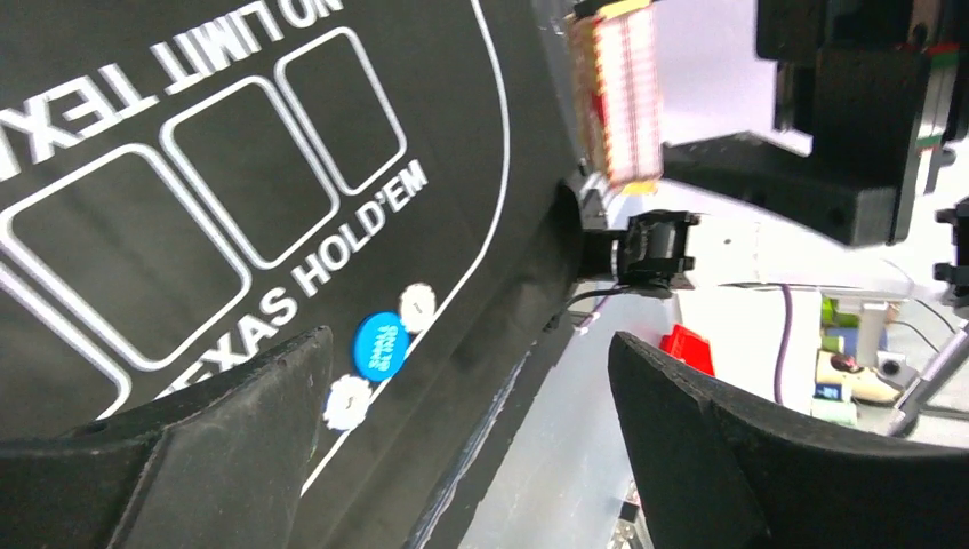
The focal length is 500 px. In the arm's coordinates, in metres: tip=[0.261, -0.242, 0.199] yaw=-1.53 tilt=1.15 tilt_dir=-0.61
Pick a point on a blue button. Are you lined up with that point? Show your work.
Blue button: at (382, 342)
Going straight down, the gripper lands at: (190, 299)
Error right in the image ≈ 0.129 m
Error up in the image ≈ -0.041 m
Image right, in the arm's axes = (cos(yaw), sin(yaw)) = (cos(-1.53), sin(-1.53)) = (0.041, -0.999)
Image up, in the arm's axes = (-sin(yaw), cos(yaw)) = (0.999, 0.041)
Move = error right * image right + error up * image up = 0.129 * (0.041, -0.999) + (-0.041) * (0.999, 0.041) = (-0.036, -0.131) m
Goal = tip + move = (0.261, -0.242) + (-0.036, -0.131) = (0.225, -0.373) m
Distance to move = sqrt((-0.036)^2 + (-0.131)^2) = 0.136 m
Lined up (within 0.02 m)? 0.136 >= 0.02, so no
